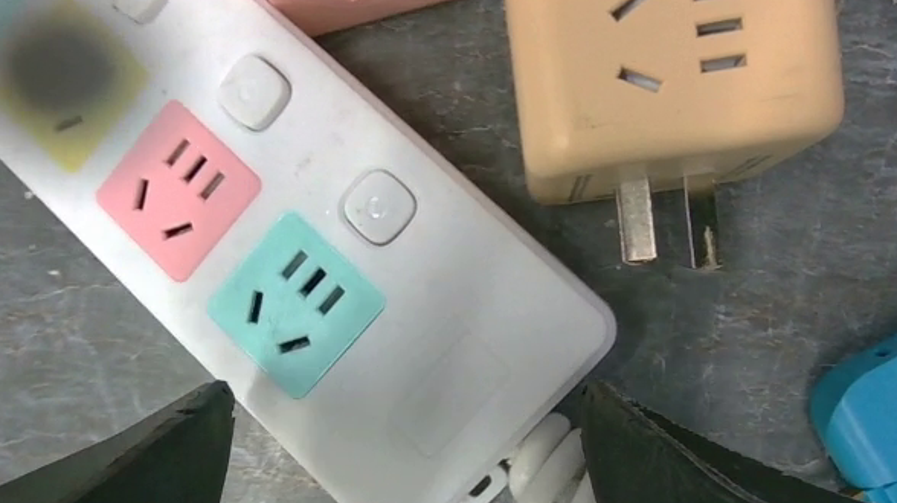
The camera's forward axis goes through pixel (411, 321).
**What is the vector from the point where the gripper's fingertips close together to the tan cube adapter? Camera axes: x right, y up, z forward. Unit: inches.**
(1.8, 2.4, -1.3)

